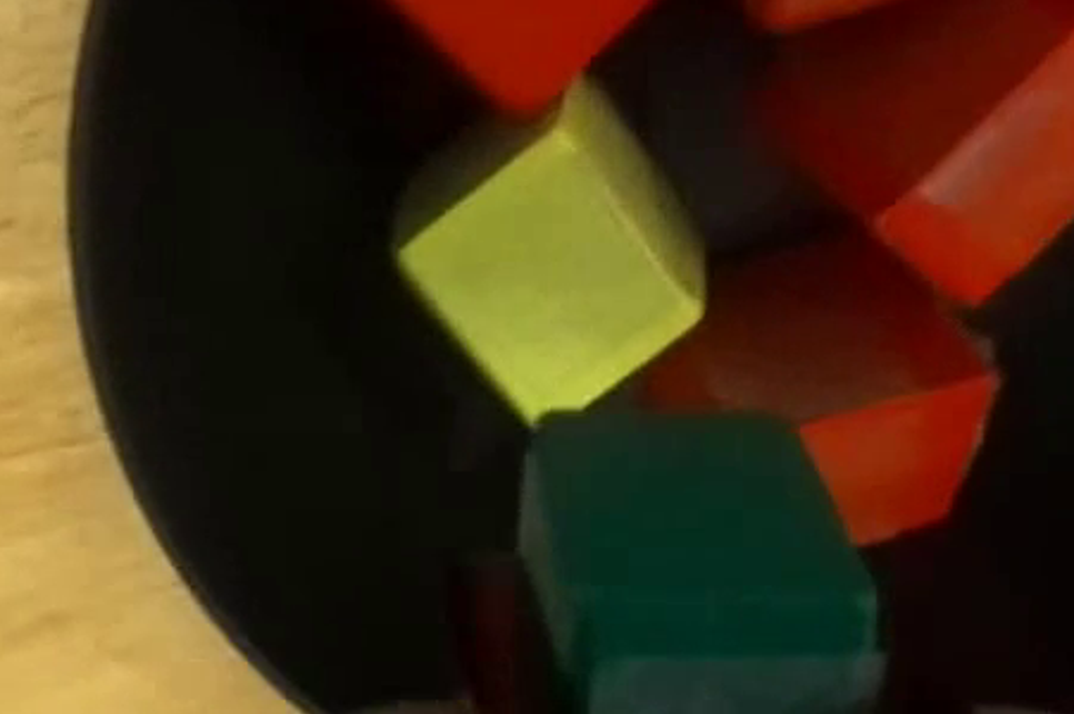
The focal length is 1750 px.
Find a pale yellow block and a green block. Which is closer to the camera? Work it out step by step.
Pale yellow block: at (556, 255), depth ≈ 22.7 cm
Green block: at (706, 541), depth ≈ 15.1 cm
Compare the depths: 15.1 < 22.7
Closer: green block
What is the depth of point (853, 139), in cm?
22.6
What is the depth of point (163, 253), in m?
0.21
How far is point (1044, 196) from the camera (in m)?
0.22
